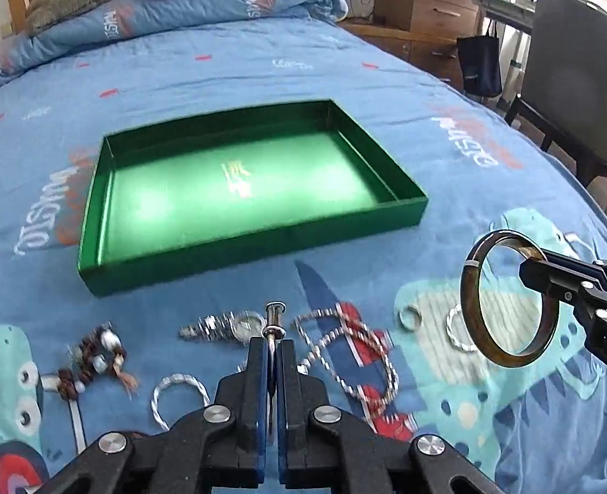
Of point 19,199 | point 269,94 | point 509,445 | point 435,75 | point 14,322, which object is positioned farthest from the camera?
point 435,75

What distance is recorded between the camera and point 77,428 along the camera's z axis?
0.166m

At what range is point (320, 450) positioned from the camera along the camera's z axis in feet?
0.228

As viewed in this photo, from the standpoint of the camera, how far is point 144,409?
0.184m

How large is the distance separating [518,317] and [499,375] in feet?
0.203

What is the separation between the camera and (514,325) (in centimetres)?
24.4

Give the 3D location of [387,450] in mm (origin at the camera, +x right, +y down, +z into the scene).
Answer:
(21, 49, 69)

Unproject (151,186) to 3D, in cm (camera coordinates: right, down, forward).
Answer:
(-15.8, -6.5, 32.2)

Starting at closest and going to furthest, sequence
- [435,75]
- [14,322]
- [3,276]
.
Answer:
[14,322] → [3,276] → [435,75]

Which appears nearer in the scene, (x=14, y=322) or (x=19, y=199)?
(x=14, y=322)

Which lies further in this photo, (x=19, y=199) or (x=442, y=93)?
(x=442, y=93)

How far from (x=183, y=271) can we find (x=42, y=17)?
53.31 inches

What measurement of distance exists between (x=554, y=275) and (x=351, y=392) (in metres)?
0.146

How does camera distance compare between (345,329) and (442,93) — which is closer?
(345,329)

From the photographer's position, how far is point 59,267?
0.245 meters

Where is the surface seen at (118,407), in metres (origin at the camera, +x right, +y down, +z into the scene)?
(-0.123, 0.109, 0.182)

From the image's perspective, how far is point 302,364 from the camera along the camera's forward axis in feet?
0.698

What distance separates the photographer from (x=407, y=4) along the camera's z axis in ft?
4.432

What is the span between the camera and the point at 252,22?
40.89 inches

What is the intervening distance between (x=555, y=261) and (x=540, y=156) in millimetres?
455

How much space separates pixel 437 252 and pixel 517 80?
6.139 feet

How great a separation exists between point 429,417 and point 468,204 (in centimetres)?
23.6

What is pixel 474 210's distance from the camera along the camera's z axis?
331mm
